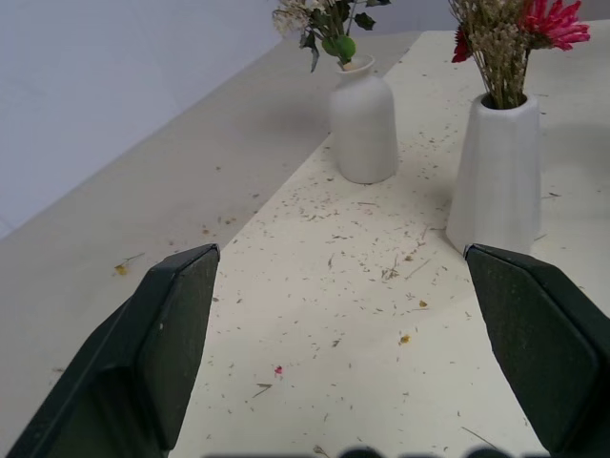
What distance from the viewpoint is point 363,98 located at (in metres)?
0.406

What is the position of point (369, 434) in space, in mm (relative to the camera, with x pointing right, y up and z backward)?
(45, -138, -257)

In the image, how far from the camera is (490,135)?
0.261m

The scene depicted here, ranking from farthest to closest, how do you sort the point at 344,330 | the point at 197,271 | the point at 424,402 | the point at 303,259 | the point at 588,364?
the point at 303,259 > the point at 344,330 > the point at 424,402 > the point at 197,271 > the point at 588,364

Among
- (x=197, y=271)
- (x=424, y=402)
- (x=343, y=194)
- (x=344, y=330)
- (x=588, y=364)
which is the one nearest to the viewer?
(x=588, y=364)

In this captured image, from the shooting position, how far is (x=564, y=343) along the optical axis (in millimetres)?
66

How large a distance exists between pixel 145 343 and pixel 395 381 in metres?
0.255

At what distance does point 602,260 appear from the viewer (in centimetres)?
30.8

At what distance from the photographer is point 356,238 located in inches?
15.64

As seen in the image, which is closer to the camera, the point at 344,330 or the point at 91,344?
the point at 91,344

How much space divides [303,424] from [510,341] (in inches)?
8.86

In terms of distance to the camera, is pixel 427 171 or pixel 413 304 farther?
pixel 427 171

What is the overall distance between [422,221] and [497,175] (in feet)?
0.397

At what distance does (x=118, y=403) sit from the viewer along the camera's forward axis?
60 mm

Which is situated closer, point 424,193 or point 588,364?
point 588,364

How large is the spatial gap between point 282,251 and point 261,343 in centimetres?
11.1

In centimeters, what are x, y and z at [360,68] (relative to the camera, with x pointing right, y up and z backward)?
(6.0, 17.9, -39.9)

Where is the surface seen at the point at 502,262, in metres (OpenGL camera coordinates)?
(0.046, -0.007, -0.087)

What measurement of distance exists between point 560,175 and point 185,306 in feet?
1.446

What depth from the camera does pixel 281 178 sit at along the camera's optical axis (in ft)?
1.679

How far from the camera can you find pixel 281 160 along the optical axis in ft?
1.794

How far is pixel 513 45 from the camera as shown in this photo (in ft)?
0.774

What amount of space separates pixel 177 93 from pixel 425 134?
1.790 ft
